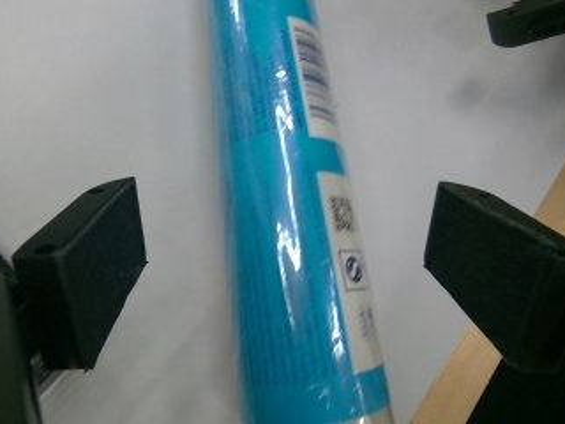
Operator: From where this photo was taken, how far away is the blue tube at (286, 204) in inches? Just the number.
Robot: 5.8
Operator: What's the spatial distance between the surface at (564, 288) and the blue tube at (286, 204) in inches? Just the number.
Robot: 3.7
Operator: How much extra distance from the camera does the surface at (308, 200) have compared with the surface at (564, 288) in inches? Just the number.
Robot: 3.1
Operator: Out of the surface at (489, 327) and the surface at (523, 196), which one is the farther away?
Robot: surface at (523, 196)
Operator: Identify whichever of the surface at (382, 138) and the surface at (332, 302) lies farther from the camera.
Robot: surface at (382, 138)
